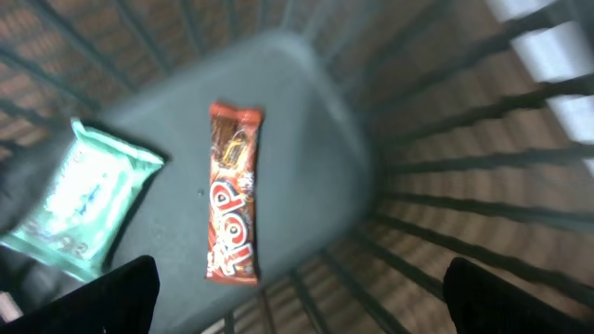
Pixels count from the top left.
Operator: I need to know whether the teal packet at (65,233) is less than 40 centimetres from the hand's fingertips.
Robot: yes
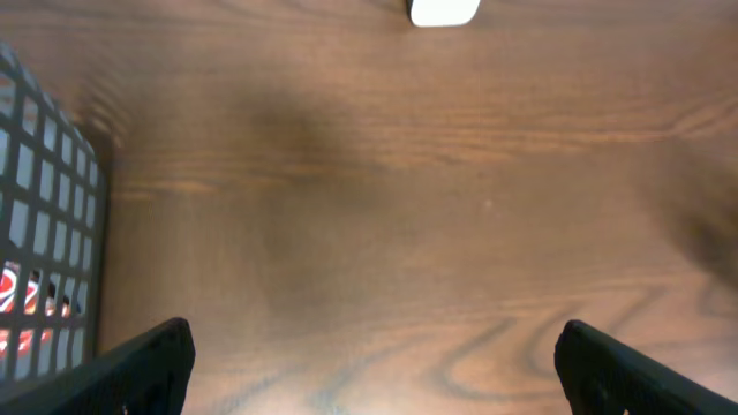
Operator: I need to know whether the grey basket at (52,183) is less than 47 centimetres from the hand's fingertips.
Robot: yes
